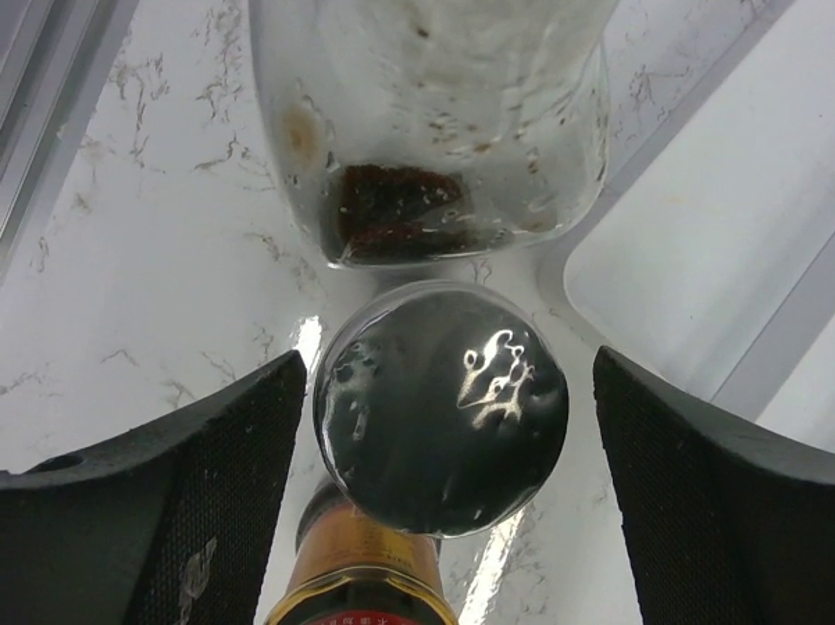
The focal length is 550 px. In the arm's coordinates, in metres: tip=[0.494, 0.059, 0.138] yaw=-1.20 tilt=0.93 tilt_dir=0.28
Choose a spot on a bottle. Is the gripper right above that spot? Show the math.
Bottle: at (363, 572)
Going straight down, the gripper lands at: (446, 361)
Offset right in the image ≈ -0.024 m
Offset up in the image ≈ -0.064 m
Image right, in the arm's axes = (cos(yaw), sin(yaw)) = (cos(-1.20), sin(-1.20)) = (0.362, -0.932)
Image up, in the arm's axes = (-sin(yaw), cos(yaw)) = (0.932, 0.362)
Move = offset right · image right + offset up · image up = -0.024 · (0.362, -0.932) + (-0.064) · (0.932, 0.362) = (-0.068, -0.001) m
Goal = tip + move = (0.494, 0.059) + (-0.068, -0.001) = (0.426, 0.058) m
Length of the move = √((-0.068)² + (-0.001)²) = 0.068 m
Lined up (within 0.02 m)? 0.068 ≥ 0.02, so no
